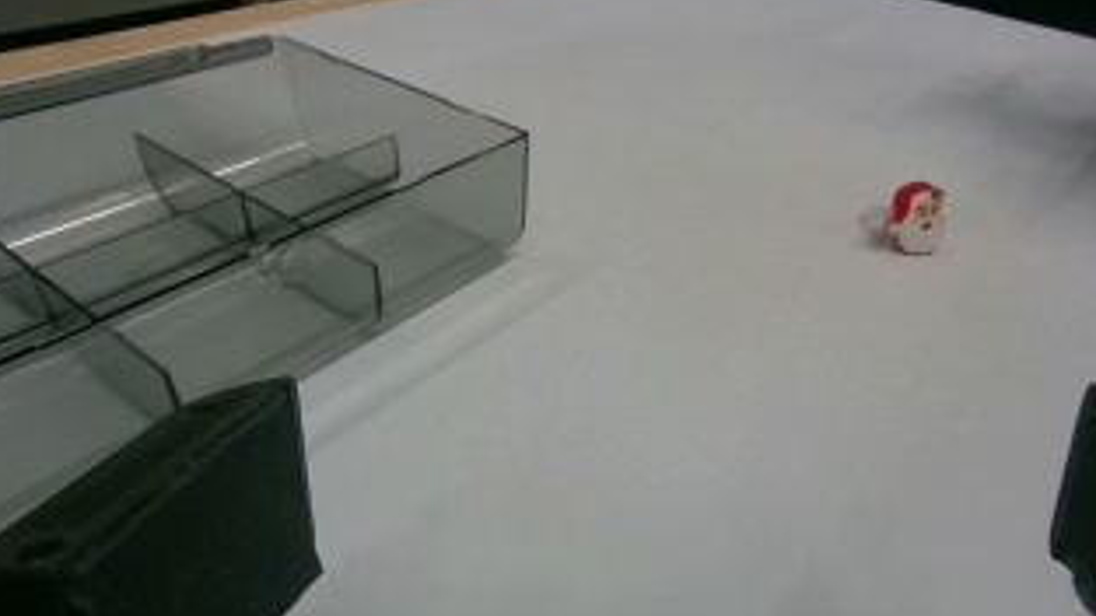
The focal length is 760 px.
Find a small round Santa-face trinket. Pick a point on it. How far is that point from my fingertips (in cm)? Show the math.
Where the fingertips would meet: pixel (674, 429), depth ≈ 11.4 cm
Small round Santa-face trinket: pixel (915, 211), depth ≈ 27.6 cm
Ahead = object depth − fingertip depth = 27.6 − 11.4 = 16.2 cm
Right of the fingertips ≈ 10.2 cm
Down from the fingertips ≈ -6.8 cm
Total distance = √(ahead² + right² + down²) = √(16.2² + 10.2² + (-6.8)²) = 20.3 cm
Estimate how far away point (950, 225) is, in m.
0.305
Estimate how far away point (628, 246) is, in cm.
27.3
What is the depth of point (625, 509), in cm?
18.3
